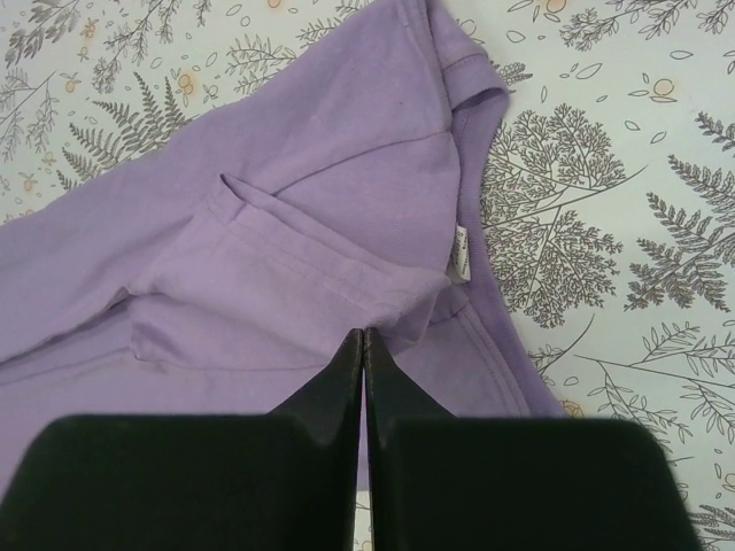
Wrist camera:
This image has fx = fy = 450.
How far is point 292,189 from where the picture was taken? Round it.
26 cm
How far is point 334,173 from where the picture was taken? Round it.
25 cm
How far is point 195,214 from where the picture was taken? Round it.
28 cm
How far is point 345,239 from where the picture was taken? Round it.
24 cm
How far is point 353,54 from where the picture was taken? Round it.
23 cm
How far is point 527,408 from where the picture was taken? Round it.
22 cm
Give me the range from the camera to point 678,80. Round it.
19 cm
